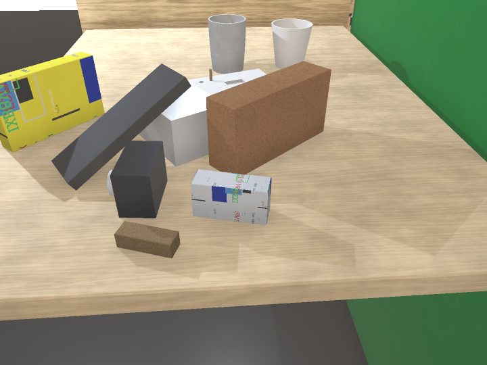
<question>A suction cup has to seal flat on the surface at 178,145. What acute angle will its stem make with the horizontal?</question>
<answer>0 deg</answer>
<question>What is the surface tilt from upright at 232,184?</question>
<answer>89 deg</answer>
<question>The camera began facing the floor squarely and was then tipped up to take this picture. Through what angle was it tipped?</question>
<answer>55 deg</answer>
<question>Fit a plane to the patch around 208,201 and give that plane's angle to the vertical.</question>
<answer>0 deg</answer>
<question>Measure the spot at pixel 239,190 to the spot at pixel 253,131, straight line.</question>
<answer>0.107 metres</answer>
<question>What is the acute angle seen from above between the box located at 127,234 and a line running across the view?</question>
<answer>15 deg</answer>
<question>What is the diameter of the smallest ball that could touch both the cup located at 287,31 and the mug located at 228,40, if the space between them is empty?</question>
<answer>0.054 metres</answer>
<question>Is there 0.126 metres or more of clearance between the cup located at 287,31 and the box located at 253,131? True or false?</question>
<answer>true</answer>
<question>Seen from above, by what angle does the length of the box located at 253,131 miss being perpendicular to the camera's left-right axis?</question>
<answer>45 deg</answer>
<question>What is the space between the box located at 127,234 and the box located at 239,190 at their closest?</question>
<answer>0.047 metres</answer>
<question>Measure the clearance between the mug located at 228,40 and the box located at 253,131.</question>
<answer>0.236 metres</answer>
